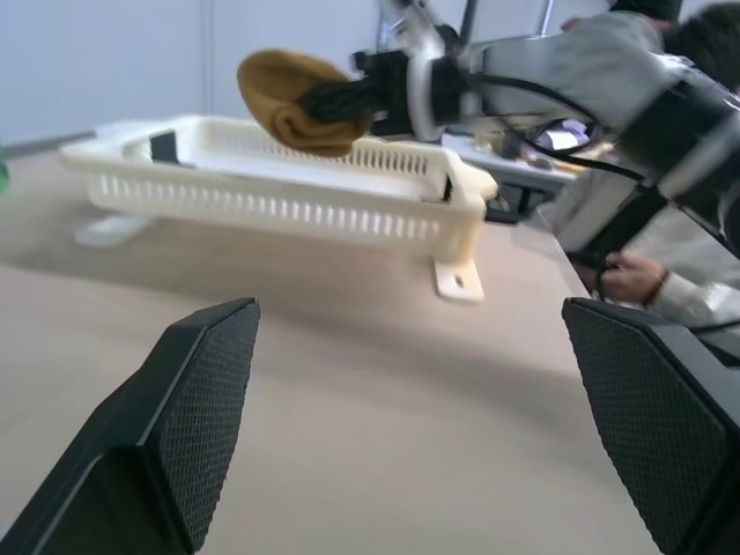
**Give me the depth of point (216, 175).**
33.6 cm

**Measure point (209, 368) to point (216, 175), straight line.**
29.2 cm

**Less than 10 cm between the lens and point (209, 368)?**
yes

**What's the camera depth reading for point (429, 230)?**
35.0 cm

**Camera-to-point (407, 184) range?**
54.9 cm

